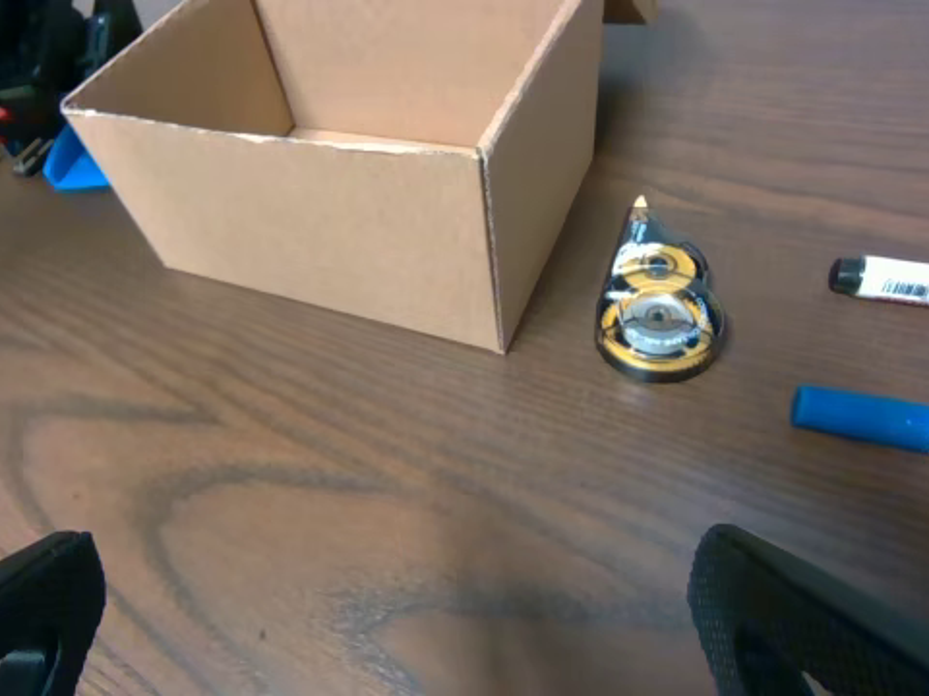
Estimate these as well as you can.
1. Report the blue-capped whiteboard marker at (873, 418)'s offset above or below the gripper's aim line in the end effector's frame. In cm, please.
Down 3.4 centimeters
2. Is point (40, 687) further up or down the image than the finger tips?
Down
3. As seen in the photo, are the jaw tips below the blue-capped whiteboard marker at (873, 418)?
Yes
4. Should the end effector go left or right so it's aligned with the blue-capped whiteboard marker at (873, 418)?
Right
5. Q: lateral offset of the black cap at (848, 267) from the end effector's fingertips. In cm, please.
Right 17.5 centimeters
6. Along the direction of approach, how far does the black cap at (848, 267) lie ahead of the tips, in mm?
159 millimeters
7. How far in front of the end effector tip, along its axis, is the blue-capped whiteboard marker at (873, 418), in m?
0.103 meters
